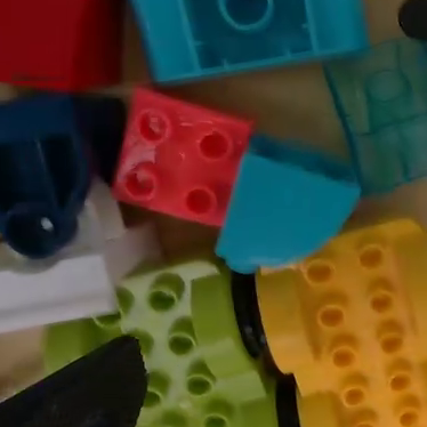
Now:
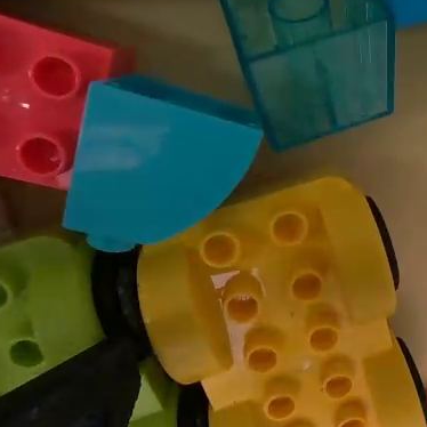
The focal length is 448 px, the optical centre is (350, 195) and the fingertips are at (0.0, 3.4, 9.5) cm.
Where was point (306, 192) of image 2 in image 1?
[385, 230]
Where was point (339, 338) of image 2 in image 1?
[403, 344]
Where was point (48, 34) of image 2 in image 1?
[213, 115]
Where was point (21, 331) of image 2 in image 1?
[176, 329]
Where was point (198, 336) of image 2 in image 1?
[299, 338]
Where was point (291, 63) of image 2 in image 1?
[384, 135]
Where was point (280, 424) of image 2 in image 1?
[352, 410]
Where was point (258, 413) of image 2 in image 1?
[336, 401]
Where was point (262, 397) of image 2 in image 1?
[339, 388]
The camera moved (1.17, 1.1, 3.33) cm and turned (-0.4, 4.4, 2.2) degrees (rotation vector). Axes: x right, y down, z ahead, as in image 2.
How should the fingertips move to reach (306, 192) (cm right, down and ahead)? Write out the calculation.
Same point in image 1: (385, 230)
Lens distortion: small
Corrected for the turn = (385, 230) rotated by (0.4, -4.4, -2.2) degrees = (352, 226)
Parallax in x = 352 − 306 = 46 px
Pixels from centre = 352 − 350 = 2 px
Depth = (focal length × move right − pixels from centre × move ahead) / parallax = (448 × 1.17 − 2 × 3.33) / 46 = (524.16 − 6.66) / 46 = 517.5 / 46 = 11.2 cm
Right of the camera = (x − centre x) × depth / focal length = (306 − 350) × 11.2 / 448 = -1.1 cm
Down from the camera = (y − centre y) × depth / focal length = (192 − 195) × 11.2 / 448 = -0.1 cm
Offset = (right, down, depth) − fingertips = (-1.1, -0.1, 11.2) − (0.0, 3.4, 9.5) = (-1.1, -3.5, 1.7) cm
Between the fingers? no
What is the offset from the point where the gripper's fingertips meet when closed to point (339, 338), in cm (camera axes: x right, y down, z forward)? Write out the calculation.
Same point in image 1: (403, 344)
Lens distortion: small
Corrected for the turn = (403, 344) rotated by (0.4, -4.4, -2.2) degrees = (374, 338)
Parallax in x = 374 − 339 = 35 px
Pixels from centre = 374 − 350 = 24 px
Depth = (focal length × move right − pixels from centre × move ahead) / parallax = (448 × 1.17 − 24 × 3.33) / 35 = (524.16 − 79.92) / 35 = 444.24 / 35 = 12.7 cm
Right of the camera = (x − centre x) × depth / focal length = (339 − 350) × 12.7 / 448 = -0.3 cm
Down from the camera = (y − centre y) × depth / focal length = (338 − 195) × 12.7 / 448 = 4.1 cm
Offset = (right, down, depth) − fingertips = (-0.3, 4.1, 12.7) − (0.0, 3.4, 9.5) = (-0.3, 0.7, 3.2) cm
Between the fingers? no
